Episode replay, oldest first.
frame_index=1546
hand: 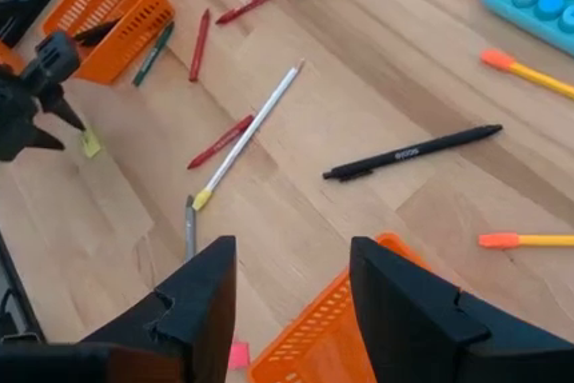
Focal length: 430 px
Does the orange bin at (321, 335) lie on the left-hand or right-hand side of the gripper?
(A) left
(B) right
(B)
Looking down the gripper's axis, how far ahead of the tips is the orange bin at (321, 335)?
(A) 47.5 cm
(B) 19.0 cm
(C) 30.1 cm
(B)
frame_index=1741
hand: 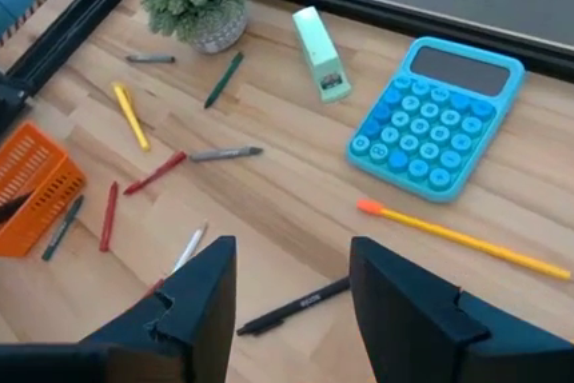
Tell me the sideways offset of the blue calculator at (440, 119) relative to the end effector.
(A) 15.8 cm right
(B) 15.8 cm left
(A)
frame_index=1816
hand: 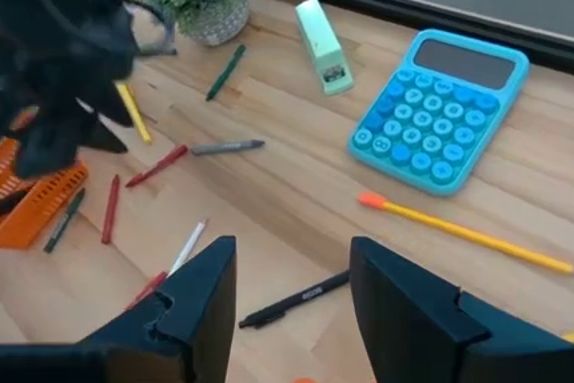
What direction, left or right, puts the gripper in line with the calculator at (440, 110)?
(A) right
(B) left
(A)
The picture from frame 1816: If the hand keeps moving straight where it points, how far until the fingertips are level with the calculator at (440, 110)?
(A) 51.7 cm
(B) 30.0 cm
(B)
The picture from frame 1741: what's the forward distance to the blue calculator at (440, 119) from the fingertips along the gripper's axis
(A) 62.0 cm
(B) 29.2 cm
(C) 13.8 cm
(B)
